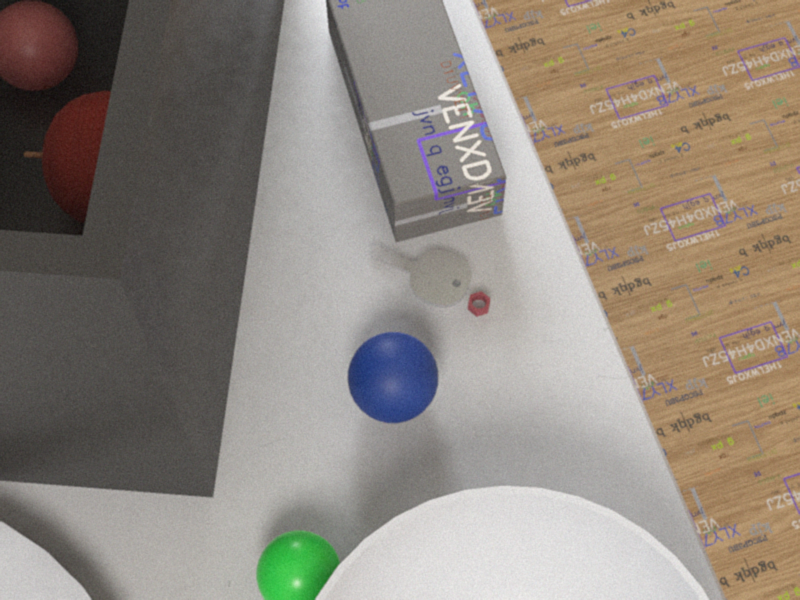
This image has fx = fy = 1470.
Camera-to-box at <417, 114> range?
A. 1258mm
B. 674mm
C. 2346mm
B
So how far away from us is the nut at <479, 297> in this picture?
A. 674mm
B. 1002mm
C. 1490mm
A
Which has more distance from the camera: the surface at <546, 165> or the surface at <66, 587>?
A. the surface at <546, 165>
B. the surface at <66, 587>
A
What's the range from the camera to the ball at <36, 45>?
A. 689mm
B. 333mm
A
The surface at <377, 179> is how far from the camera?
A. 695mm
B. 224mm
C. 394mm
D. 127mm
A
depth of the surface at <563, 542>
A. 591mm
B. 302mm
A
